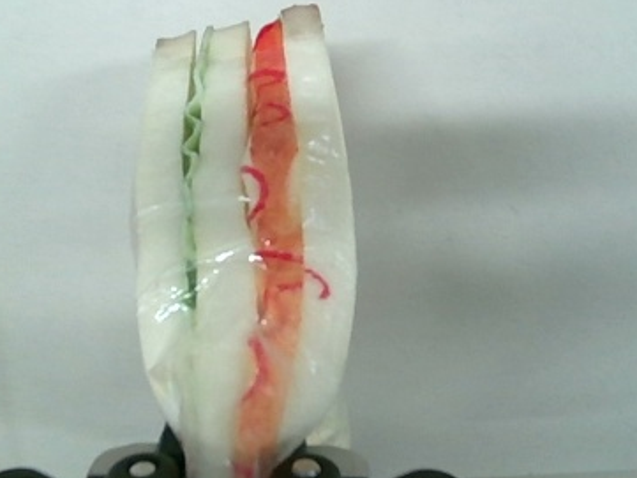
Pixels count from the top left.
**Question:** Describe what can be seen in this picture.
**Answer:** A sandwich with green and orange-red fillings, wrapped in clear film, stands against a pale background with dark gripper parts at the bottom edge.

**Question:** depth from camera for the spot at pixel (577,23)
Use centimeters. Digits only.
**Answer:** 24.7

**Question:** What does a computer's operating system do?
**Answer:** It manages the computer's hardware and lets other programs run.

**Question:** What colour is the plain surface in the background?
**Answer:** Light grey or white

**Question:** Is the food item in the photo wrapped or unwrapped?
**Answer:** Wrapped in clear plastic

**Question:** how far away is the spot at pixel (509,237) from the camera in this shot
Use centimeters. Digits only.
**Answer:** 27.2

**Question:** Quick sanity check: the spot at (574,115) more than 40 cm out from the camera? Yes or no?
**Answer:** No

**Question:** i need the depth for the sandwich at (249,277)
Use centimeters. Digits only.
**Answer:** 13.9

